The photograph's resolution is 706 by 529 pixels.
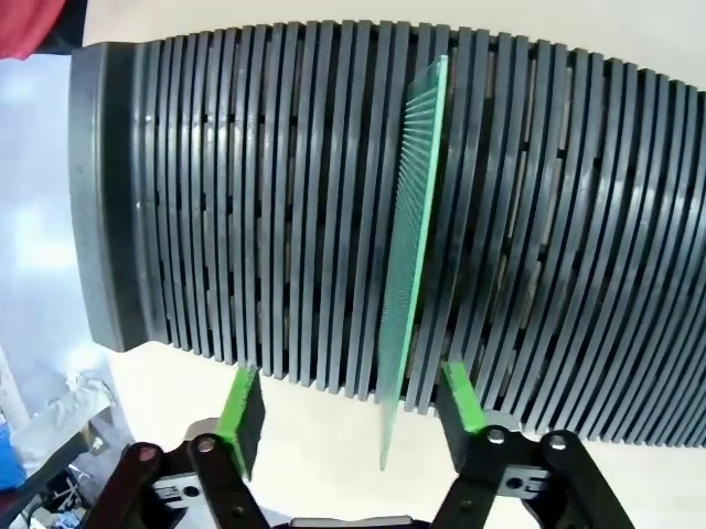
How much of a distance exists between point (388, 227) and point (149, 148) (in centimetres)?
13.0

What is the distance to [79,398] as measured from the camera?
173.2 centimetres

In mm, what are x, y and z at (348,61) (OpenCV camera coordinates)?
(-2, -85, 148)

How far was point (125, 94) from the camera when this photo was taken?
171 millimetres

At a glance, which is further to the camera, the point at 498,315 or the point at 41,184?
the point at 41,184

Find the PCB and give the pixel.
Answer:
(414, 254)

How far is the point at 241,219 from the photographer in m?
0.18

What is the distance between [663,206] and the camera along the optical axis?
0.427 ft

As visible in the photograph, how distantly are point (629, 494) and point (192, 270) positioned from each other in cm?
31.0

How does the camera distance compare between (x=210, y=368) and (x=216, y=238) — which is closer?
(x=216, y=238)

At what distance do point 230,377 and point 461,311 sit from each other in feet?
0.52

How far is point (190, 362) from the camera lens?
25.6 centimetres

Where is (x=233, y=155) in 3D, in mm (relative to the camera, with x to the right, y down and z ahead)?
(-56, -54, 176)

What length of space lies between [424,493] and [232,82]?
10.55 inches

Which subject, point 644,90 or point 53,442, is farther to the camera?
point 53,442

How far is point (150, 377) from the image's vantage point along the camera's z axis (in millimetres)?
277

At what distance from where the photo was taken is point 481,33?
131 millimetres

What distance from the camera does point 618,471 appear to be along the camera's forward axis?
0.18 m
